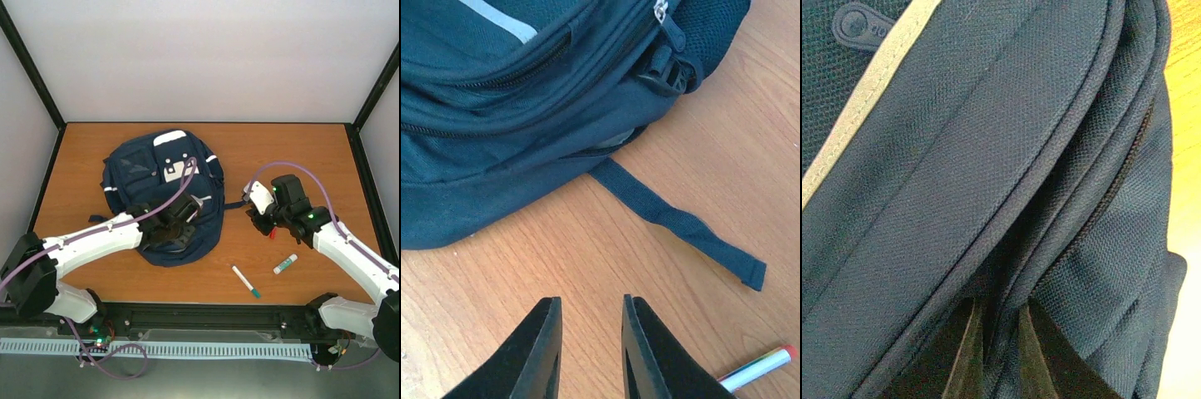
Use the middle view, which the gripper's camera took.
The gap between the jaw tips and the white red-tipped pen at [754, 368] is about 19 centimetres.
